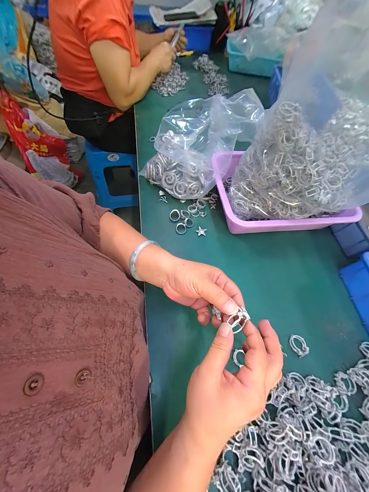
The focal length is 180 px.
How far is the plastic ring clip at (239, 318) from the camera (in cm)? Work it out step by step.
Opposite edges: (230, 327), (247, 311)
Physical size ≈ 2.8 cm
Size in the image = sqrt((247 - 230)^2 + (327 - 311)^2) = 23 px
Distance = focal length * physical size / size in the image = 180 * 2.8 / 23 = 21.9 cm
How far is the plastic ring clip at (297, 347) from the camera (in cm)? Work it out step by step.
Opposite edges: (292, 334), (304, 356)
Physical size ≈ 4.4 cm
Size in the image = sqrt((304 - 292)^2 + (356 - 334)^2) = 25 px
Distance = focal length * physical size / size in the image = 180 * 4.4 / 25 = 31.7 cm
